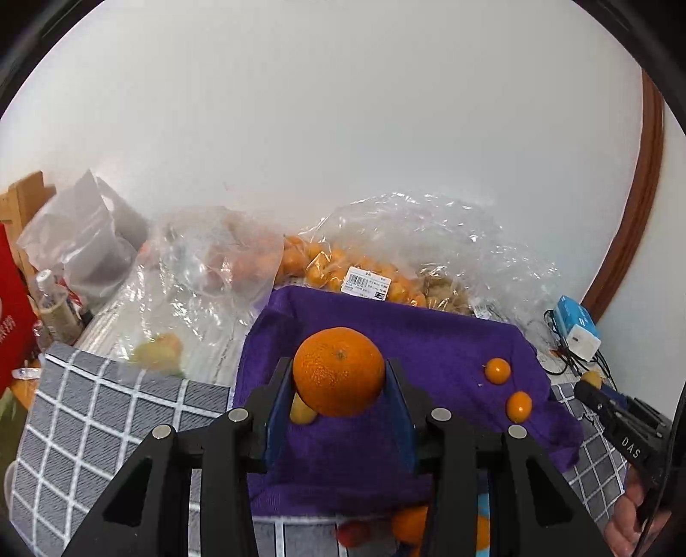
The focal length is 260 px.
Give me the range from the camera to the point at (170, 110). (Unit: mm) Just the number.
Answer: 277
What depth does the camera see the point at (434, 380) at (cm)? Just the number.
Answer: 25.6
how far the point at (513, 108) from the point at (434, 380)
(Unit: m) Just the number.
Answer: 0.434
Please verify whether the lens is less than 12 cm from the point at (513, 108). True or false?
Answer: False
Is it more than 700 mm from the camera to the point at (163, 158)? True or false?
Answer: False
